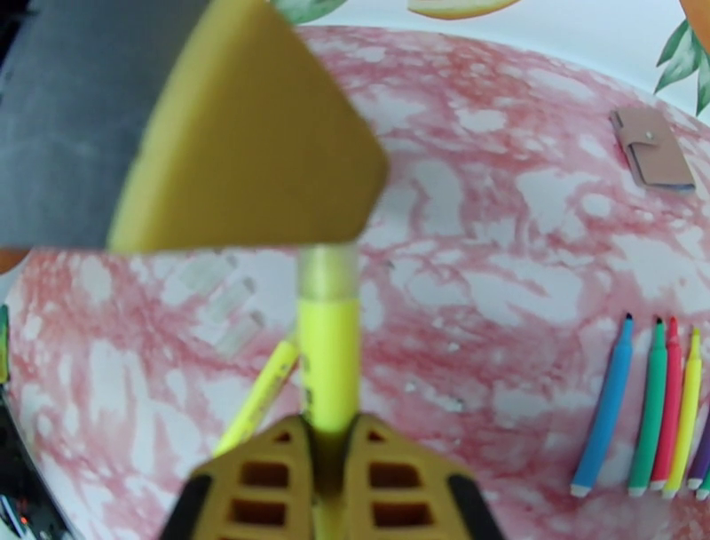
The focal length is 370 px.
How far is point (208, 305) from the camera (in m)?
0.278
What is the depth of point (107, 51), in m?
0.034
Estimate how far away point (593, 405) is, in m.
0.172
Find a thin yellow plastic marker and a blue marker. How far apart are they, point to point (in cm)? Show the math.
Thin yellow plastic marker: pixel (328, 305), depth: about 8.2 cm
Blue marker: pixel (615, 385), depth: about 16.5 cm
Offset in the image plane: about 18.8 cm
Depth offset = 16.5 - 8.2 = 8.3 cm
Straight-line distance = sqrt(offset in the image plane^2 + depth offset^2) = sqrt(18.8^2 + 8.3^2) = 20.6 cm
